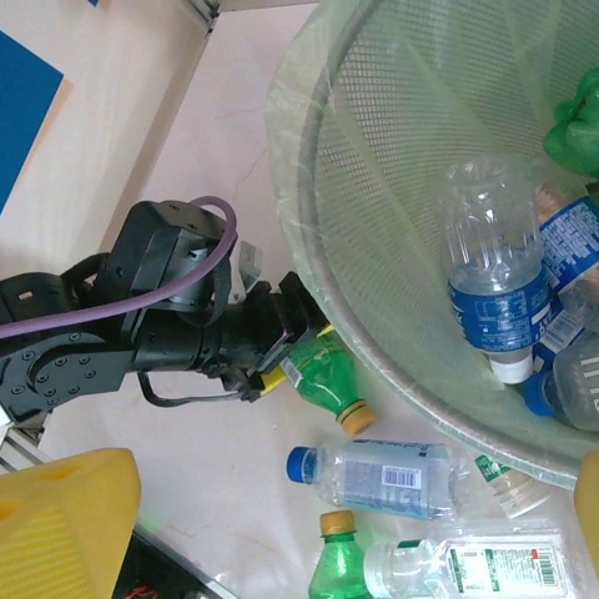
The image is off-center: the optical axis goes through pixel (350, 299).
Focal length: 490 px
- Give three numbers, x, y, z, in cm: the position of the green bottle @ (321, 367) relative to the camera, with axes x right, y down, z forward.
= (-2.7, 6.1, 44.2)
